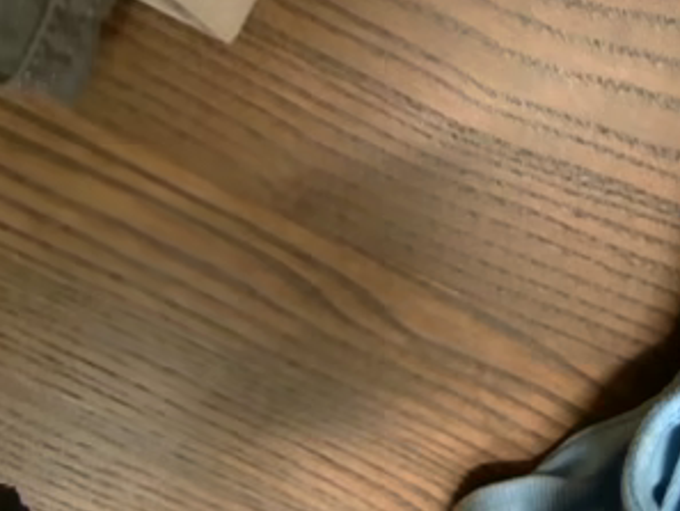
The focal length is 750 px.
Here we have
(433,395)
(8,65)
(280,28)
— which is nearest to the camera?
(8,65)

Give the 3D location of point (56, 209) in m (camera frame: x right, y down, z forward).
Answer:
(-0.069, -0.011, 0.187)

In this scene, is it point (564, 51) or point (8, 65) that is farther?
point (564, 51)

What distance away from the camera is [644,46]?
0.583 ft

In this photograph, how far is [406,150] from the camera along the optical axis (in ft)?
0.603

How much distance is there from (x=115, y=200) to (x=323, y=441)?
83 millimetres

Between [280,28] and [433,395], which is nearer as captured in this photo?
[280,28]

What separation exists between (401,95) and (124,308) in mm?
88

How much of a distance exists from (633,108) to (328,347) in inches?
3.88

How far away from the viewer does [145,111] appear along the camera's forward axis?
181mm

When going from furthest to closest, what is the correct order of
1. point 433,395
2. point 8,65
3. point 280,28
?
1. point 433,395
2. point 280,28
3. point 8,65

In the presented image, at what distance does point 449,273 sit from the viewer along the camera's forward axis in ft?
0.630

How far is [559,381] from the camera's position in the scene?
0.200 meters

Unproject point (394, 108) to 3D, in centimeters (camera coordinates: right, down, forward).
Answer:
(1.4, -3.6, 18.1)

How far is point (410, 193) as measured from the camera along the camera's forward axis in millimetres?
187

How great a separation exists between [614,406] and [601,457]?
0.014 meters

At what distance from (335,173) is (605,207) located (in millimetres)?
70

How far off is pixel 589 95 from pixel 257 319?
101mm

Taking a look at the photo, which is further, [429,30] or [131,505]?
[131,505]

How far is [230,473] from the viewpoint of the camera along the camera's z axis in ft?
0.676

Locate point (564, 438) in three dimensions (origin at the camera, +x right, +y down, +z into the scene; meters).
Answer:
(0.063, 0.051, 0.204)

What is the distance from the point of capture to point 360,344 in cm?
19.7

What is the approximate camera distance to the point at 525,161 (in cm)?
18.5
